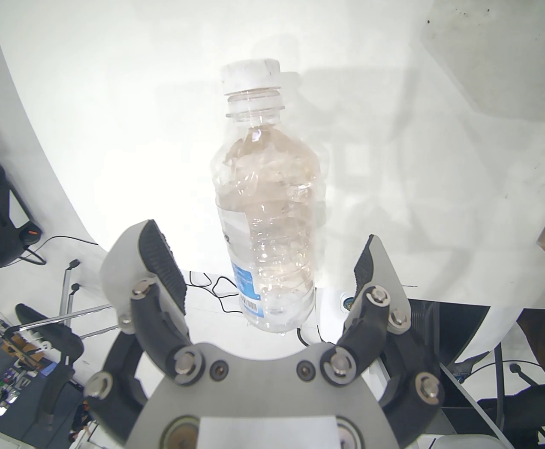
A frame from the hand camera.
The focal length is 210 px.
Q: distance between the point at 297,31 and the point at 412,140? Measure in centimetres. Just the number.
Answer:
9.5
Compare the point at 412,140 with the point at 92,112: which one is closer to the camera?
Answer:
point at 412,140
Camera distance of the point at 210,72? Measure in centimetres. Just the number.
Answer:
12.8
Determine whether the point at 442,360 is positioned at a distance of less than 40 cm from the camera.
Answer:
Nope.
